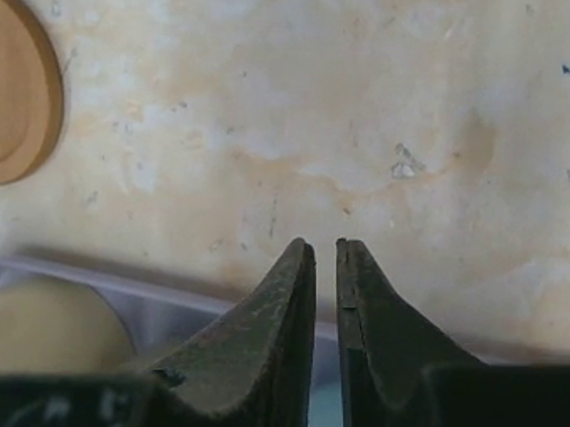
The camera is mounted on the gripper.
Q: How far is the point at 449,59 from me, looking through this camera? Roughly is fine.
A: Around 209 mm.
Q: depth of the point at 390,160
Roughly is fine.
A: Around 228 mm.
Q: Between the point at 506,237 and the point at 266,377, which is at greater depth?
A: The point at 506,237.
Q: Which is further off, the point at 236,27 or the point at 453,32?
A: The point at 236,27.
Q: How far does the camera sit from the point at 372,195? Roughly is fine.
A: Around 235 mm.
